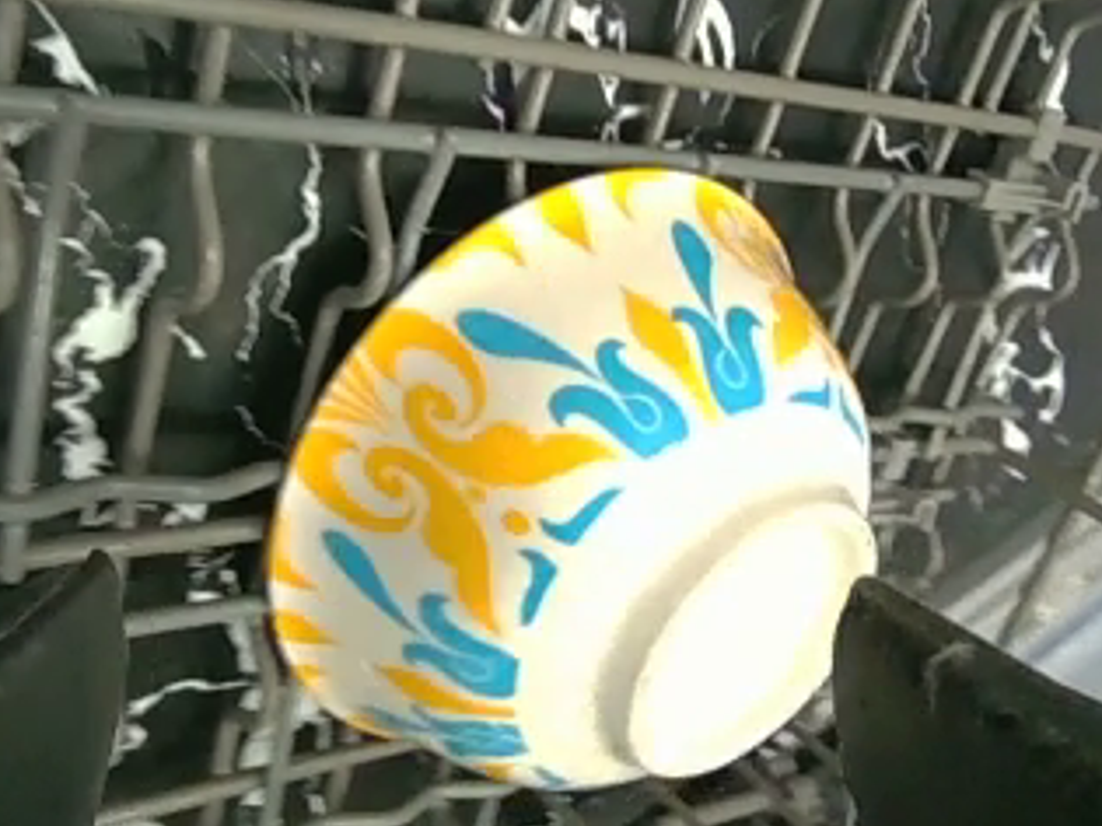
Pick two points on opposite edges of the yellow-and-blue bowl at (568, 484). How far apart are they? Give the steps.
Actual span ≈ 10.8 cm
Edge pixels: (469, 769), (728, 191)
Span in the image = sqrt((728 - 469)^2 + (769 - 191)^2) = 633 px
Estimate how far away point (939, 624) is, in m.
0.121
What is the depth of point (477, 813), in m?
0.330
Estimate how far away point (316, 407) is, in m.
0.217
